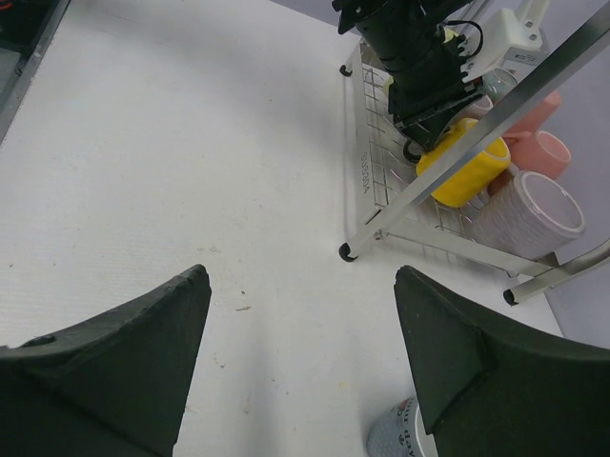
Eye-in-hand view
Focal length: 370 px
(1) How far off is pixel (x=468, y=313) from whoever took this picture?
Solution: 9.5 cm
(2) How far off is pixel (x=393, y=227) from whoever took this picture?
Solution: 41.1 cm
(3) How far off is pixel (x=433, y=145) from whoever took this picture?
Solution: 47.2 cm
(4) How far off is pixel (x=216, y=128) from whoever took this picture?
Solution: 46.4 cm
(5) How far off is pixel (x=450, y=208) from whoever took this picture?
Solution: 57.1 cm
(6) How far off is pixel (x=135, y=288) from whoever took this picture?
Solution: 32.4 cm
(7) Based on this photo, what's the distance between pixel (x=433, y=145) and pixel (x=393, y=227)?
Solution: 13.8 cm
